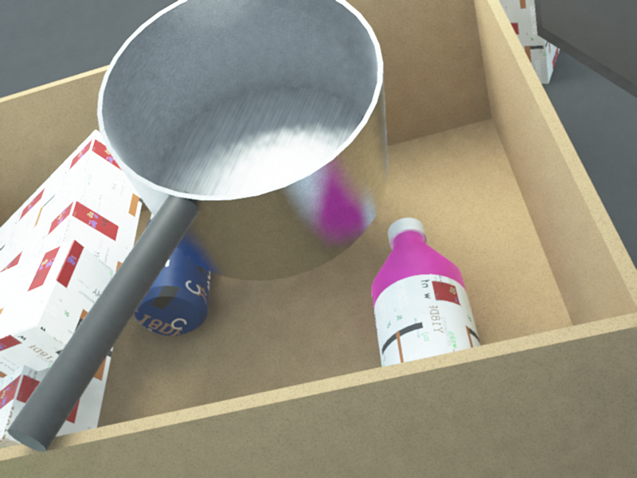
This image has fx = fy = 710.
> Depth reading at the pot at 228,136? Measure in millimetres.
611 mm
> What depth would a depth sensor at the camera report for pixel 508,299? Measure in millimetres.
551 mm
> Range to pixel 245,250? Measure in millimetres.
498 mm
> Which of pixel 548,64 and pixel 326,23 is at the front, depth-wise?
pixel 326,23
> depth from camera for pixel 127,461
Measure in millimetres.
374 mm
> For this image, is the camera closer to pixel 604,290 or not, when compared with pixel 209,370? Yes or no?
yes
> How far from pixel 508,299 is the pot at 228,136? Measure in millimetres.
269 mm
